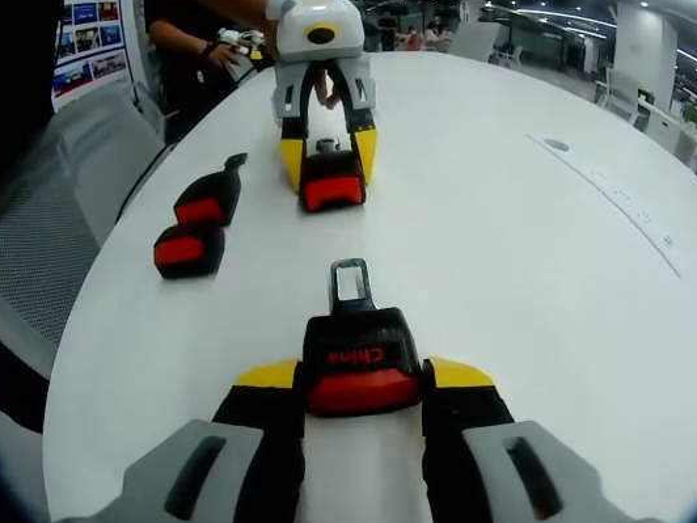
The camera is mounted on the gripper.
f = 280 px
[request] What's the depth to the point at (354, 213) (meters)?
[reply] Depth: 0.228 meters.
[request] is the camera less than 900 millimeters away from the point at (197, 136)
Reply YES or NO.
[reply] YES
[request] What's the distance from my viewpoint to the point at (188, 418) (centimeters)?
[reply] Roughly 11.9 centimeters from the viewpoint.
